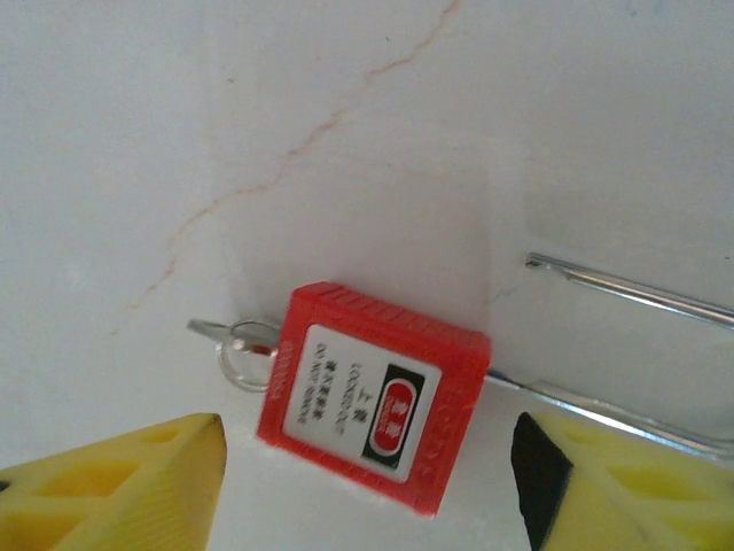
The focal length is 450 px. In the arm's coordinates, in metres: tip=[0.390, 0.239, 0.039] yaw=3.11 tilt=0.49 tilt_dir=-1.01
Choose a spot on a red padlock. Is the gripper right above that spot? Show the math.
Red padlock: pixel (375, 385)
Spot straight below the gripper: (375, 430)
Offset right in the picture ≈ 0.000 m
Offset up in the picture ≈ 0.010 m
Picture right, in the arm's axes = (cos(yaw), sin(yaw)) = (cos(3.11), sin(3.11)) = (-1.000, 0.032)
Picture up, in the arm's axes = (-sin(yaw), cos(yaw)) = (-0.032, -1.000)
Move = offset right × picture right + offset up × picture up = 0.000 × (-1.000, 0.032) + 0.010 × (-0.032, -1.000) = (0.000, -0.010) m
Target = tip + move = (0.390, 0.239) + (0.000, -0.010) = (0.390, 0.229) m
Distance to move = √(0.000² + (-0.010)²) = 0.010 m
Lined up (within 0.02 m)? 0.010 < 0.02, so yes
